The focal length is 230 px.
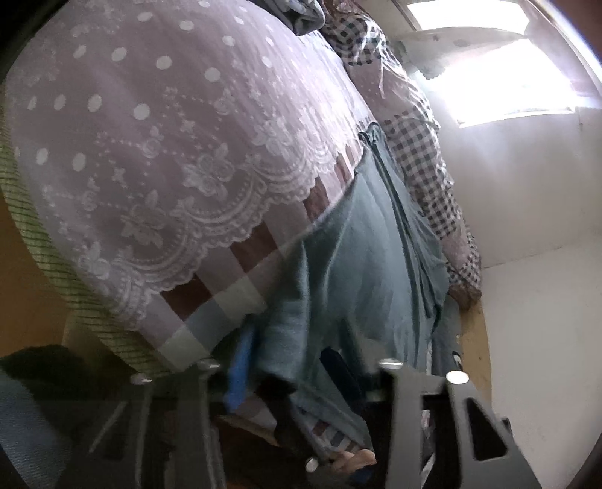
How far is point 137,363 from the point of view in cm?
11.0

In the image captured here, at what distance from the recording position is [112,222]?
3.29 inches

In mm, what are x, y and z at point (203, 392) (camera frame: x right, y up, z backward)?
(-30, -43, -62)

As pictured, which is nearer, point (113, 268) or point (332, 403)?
point (113, 268)

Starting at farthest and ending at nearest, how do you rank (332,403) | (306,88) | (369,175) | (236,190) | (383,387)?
(369,175)
(332,403)
(306,88)
(236,190)
(383,387)

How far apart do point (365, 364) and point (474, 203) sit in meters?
1.715

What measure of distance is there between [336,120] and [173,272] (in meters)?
0.189

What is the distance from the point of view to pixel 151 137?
8.2 cm

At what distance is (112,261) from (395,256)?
277 millimetres

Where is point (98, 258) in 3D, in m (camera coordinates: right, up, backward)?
(-0.098, 0.001, -0.083)

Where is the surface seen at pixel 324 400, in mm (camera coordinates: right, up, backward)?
(26, -132, -190)

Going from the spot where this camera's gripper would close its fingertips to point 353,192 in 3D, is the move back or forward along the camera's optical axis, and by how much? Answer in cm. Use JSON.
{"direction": "forward", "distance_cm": 3.8}

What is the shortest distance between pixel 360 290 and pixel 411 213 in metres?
0.437

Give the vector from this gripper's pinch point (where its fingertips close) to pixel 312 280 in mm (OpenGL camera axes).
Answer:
(10, 23, -14)

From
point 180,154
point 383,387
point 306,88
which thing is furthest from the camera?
point 306,88

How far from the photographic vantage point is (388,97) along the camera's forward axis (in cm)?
62.4

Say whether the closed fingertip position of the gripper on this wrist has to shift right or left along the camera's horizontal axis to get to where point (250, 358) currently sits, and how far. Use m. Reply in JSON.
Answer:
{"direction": "left", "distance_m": 0.020}

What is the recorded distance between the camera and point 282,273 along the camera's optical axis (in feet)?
0.453

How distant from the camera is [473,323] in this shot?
46.47 inches

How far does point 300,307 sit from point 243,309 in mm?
35

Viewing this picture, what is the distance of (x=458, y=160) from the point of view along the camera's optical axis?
1.101 metres

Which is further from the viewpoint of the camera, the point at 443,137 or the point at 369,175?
the point at 443,137

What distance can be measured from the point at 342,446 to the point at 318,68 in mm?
460

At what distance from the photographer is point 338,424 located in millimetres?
208

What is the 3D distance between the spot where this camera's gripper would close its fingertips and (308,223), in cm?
5.8

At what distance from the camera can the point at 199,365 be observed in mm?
76
